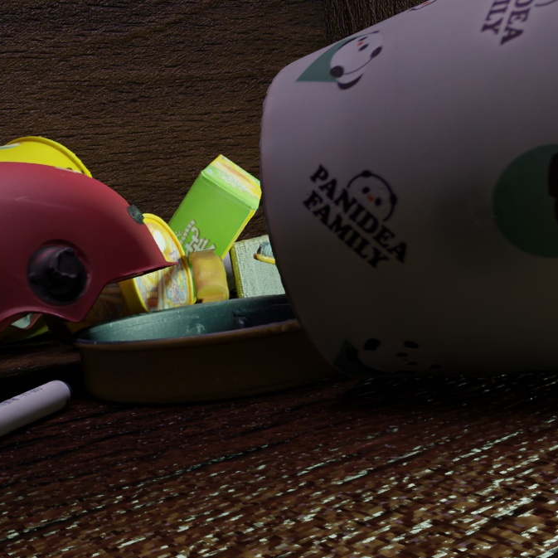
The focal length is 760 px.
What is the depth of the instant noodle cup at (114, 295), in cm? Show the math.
Endpoints: (45, 319), (193, 280)
Actual size ~ 14.7 cm
Size in pixels = sqrt((193 - 45)**2 + (319 - 280)**2) = 153 px
Distance = focal length * actual size / size in pixels = 760 * 14.7 / 153 = 73.0 cm
